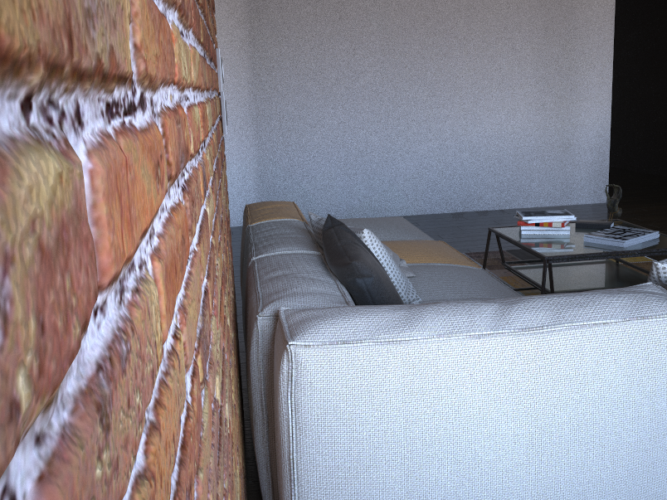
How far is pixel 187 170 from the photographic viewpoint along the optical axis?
0.68m

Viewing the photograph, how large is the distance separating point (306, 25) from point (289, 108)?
739 mm

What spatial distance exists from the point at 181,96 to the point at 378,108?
20.4ft

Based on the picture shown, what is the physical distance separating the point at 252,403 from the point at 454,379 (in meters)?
0.60

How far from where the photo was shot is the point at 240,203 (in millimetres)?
6745

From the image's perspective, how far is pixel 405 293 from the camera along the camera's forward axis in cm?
263

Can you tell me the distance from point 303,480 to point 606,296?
0.86m

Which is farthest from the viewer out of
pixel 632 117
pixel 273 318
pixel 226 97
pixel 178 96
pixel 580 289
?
pixel 632 117

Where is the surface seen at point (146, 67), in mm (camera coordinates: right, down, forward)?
(-94, -92, 368)

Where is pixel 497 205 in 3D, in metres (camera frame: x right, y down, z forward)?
(1.57, -0.43, 7.08)

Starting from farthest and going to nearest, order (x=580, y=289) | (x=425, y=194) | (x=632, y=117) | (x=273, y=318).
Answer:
1. (x=632, y=117)
2. (x=425, y=194)
3. (x=580, y=289)
4. (x=273, y=318)

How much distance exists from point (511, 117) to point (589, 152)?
865 millimetres

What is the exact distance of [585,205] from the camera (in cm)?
713

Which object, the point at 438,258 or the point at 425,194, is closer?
the point at 438,258

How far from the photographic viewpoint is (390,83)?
6.70 metres

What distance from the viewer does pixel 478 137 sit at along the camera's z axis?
6914 millimetres

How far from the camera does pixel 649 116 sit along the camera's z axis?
9.12m

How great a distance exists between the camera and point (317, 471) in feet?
5.52

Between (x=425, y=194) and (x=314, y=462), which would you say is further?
(x=425, y=194)

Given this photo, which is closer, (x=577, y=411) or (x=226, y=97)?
(x=577, y=411)

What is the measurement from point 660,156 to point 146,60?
31.2 feet

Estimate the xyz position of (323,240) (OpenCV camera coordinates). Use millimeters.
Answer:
(-36, -34, 2508)

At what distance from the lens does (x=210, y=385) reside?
30.1 inches
